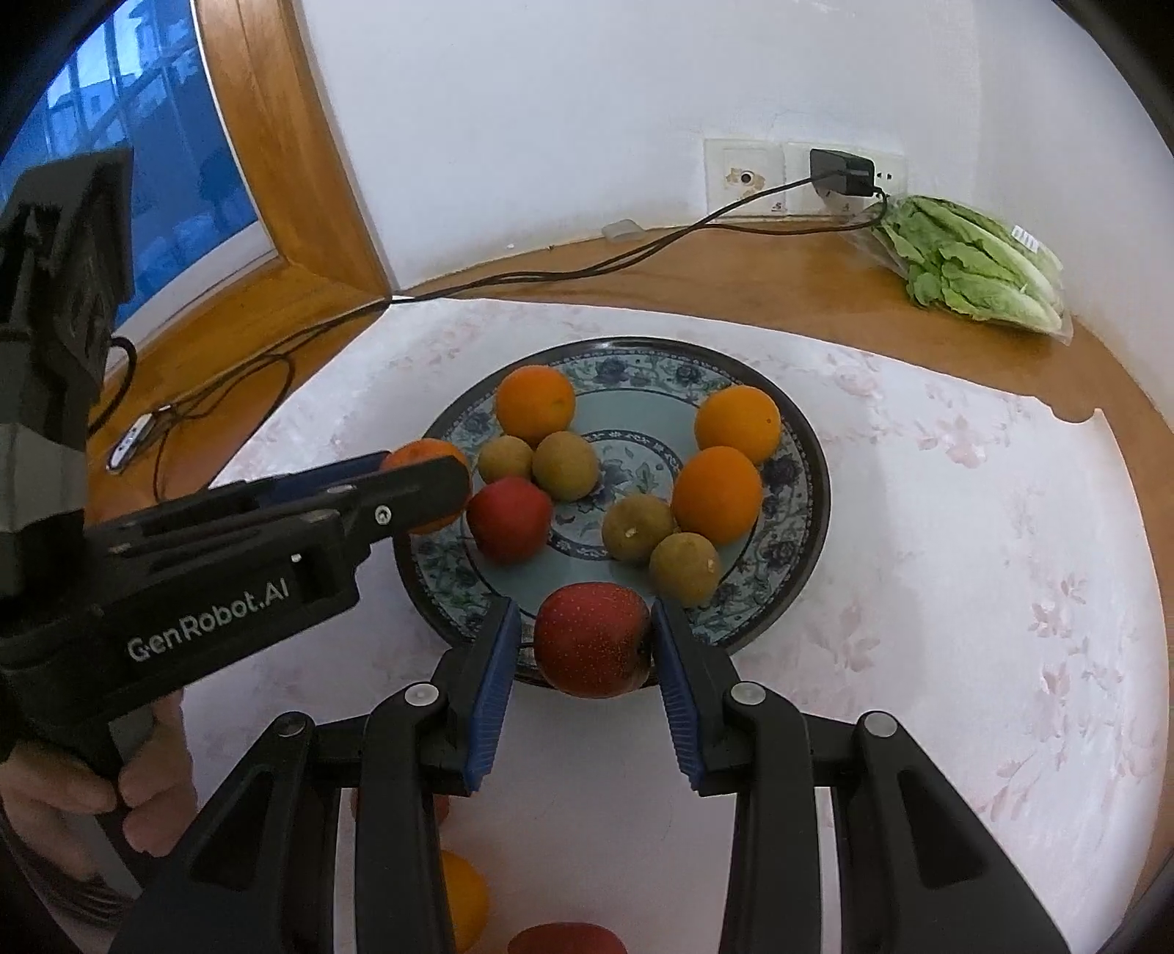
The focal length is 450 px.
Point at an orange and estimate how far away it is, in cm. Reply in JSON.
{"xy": [739, 415], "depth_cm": 16.0}
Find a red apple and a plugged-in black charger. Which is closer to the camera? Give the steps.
Red apple: pixel (588, 627), depth ≈ 10.5 cm
Plugged-in black charger: pixel (845, 173), depth ≈ 29.0 cm
Comparison: 10.5 < 29.0
Answer: red apple
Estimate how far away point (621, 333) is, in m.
0.28
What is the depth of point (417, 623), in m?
0.16
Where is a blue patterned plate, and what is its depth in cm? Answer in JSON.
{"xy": [642, 389], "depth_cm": 22.1}
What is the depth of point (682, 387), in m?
0.21
